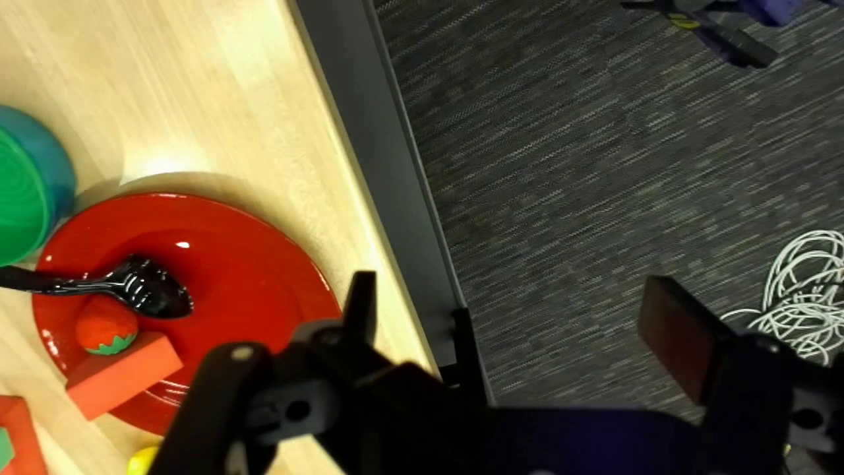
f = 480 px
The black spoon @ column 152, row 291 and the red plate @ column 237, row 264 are 3 inches apart.
